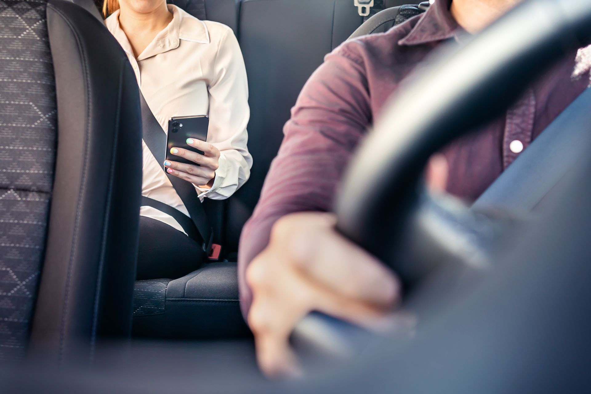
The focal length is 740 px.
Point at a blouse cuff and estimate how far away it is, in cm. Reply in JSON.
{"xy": [217, 179], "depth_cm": 142.0}
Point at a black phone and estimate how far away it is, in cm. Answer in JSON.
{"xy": [185, 133], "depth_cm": 134.2}
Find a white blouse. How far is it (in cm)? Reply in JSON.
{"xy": [194, 89], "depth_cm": 150.7}
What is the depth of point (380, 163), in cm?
60.3
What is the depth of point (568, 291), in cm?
58.1
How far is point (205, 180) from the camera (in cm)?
141.7
